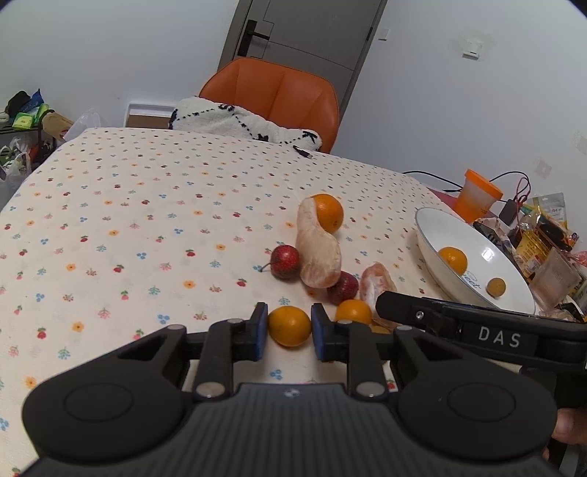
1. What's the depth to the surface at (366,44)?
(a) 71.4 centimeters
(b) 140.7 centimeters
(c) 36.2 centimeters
(b)
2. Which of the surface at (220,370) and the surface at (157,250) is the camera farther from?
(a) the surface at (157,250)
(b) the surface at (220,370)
(a)
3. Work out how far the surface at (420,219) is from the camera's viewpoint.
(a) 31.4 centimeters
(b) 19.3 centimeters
(a)
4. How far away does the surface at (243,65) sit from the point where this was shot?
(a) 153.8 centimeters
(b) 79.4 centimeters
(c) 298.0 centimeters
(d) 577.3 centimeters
(b)
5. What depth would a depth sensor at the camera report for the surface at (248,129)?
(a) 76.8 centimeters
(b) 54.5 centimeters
(a)
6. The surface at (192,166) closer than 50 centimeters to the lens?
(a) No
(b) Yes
(b)
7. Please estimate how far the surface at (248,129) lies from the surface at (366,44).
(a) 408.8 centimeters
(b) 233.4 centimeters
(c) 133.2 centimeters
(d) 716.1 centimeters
(c)
